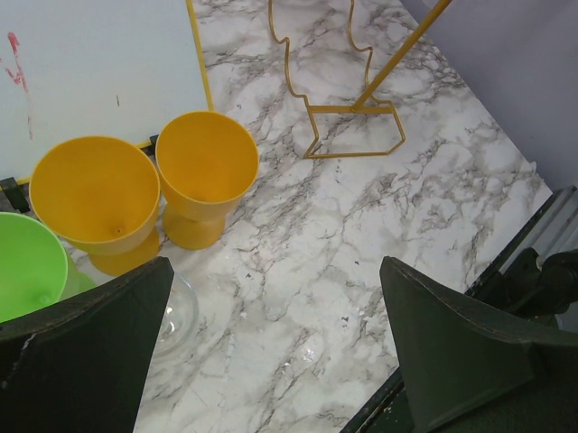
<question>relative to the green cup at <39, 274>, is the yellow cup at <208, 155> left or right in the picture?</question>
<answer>right</answer>
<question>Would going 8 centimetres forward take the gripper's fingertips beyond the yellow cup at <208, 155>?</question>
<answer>Nope</answer>
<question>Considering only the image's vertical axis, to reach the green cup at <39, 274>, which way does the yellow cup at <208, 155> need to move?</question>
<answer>down</answer>
